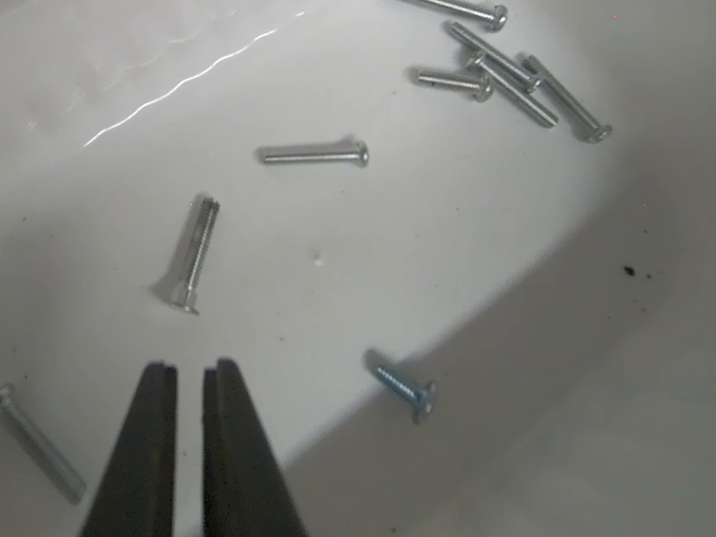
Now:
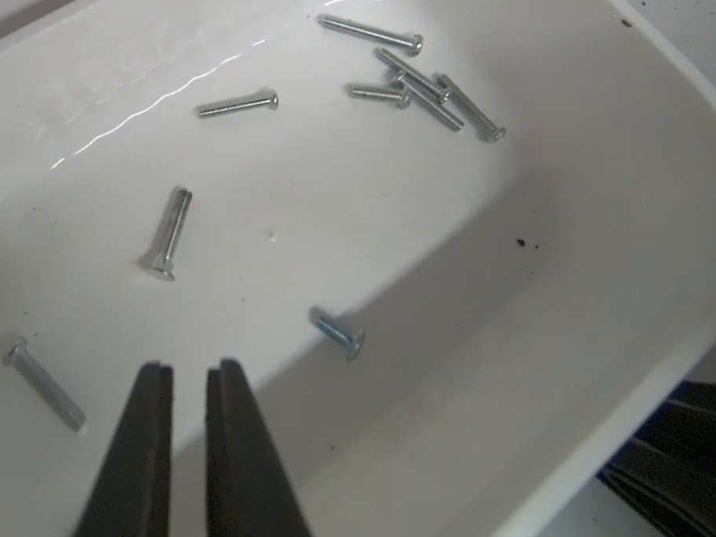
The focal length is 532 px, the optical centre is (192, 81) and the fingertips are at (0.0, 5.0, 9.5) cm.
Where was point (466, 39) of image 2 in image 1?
[563, 13]
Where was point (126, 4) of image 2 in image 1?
out of view
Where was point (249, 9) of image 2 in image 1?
out of view
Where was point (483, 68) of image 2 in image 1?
[585, 49]
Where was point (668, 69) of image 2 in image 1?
out of view
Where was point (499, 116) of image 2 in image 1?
[603, 110]
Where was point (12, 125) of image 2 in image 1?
out of view
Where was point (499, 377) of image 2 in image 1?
[603, 442]
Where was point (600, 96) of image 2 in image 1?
out of view
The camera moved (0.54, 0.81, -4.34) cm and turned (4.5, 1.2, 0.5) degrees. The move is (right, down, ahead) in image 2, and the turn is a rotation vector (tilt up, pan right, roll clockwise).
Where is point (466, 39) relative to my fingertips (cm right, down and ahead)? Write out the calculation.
In image 1: (563, 13)
Lens distortion: small
Corrected for the turn = (563, 13) rotated by (-4.5, -1.2, -0.5) degrees = (544, 53)
Shift in x = 544 - 466 = 78 px
Pixels from centre = 544 - 192 = 352 px
Depth = (focal length * move right - pixels from centre * move ahead) / shift = (532 * 0.54 - 352 * (-4.34)) / 78 = (287.28 - (-1527.68)) / 78 = 1814.96 / 78 = 23.3 cm
Right of the camera = (x - centre x) * depth / focal length = (466 - 192) * 23.3 / 532 = 12.0 cm
Down from the camera = (y - centre y) * depth / focal length = (39 - 81) * 23.3 / 532 = -1.8 cm
Offset = (right, down, depth) - fingertips = (12.0, -1.8, 23.3) - (0.0, 5.0, 9.5) = (12.0, -6.8, 13.8) cm
Would closing now pinch that exact spot? no
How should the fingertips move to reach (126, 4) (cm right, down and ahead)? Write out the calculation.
In image 1: out of view, so can't triangulate
Depth by eye ~ 18.2 cm
Right of the camera = (x - centre x) * depth / focal length = (126 - 192) * 18.2 / 532 = -2.3 cm
Down from the camera = (y - centre y) * depth / focal length = (4 - 81) * 18.2 / 532 = -2.6 cm
Offset = (right, down, depth) - fingertips = (-2.3, -2.6, 18.2) - (0.0, 5.0, 9.5) = (-2.3, -7.6, 8.7) cm
Would closing now pinch that exact spot? no
